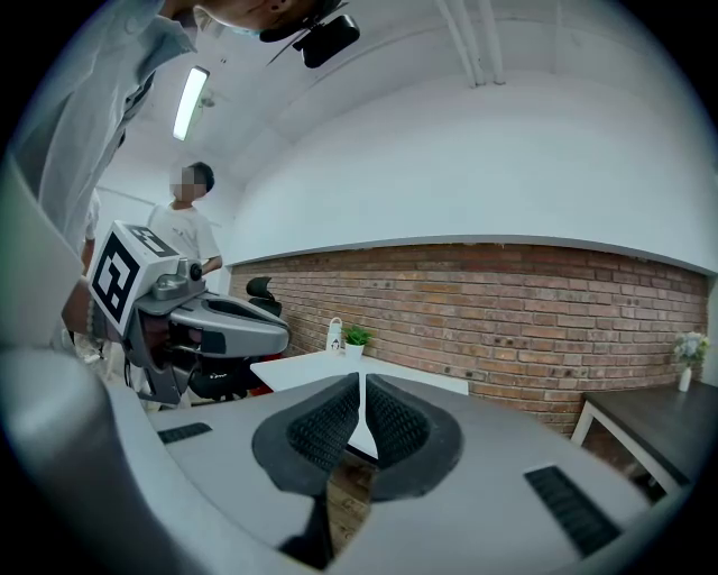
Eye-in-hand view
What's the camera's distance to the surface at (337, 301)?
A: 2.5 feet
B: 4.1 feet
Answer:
B
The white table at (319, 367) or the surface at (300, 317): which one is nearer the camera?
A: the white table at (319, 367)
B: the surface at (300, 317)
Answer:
A
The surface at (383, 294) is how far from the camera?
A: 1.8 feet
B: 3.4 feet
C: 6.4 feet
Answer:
B
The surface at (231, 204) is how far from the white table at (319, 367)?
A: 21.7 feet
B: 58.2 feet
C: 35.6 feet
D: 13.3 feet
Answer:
D
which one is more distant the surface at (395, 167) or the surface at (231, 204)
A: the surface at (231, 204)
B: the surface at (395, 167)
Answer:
A
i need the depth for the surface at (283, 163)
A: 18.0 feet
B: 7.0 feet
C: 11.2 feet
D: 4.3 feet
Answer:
B
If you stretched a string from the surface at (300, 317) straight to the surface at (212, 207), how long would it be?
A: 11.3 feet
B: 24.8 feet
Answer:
A
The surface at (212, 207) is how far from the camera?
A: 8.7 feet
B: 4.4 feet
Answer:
A
